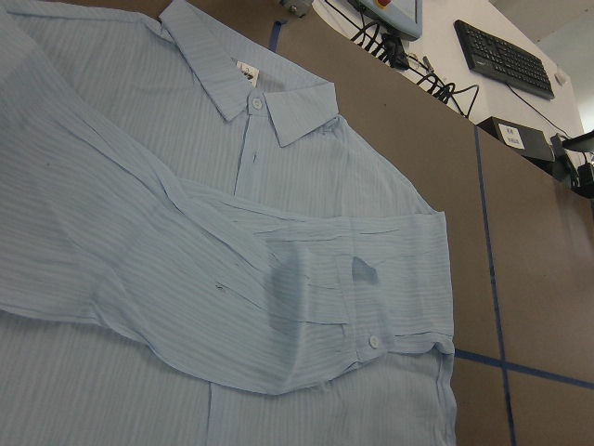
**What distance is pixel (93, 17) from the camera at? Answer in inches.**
15.2 inches

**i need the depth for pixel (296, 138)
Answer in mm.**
482 millimeters

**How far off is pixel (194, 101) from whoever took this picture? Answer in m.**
0.421 meters

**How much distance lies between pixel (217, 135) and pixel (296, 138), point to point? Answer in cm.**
9.7 centimeters

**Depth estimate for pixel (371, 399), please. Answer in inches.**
16.8 inches

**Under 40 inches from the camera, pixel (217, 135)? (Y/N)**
Y

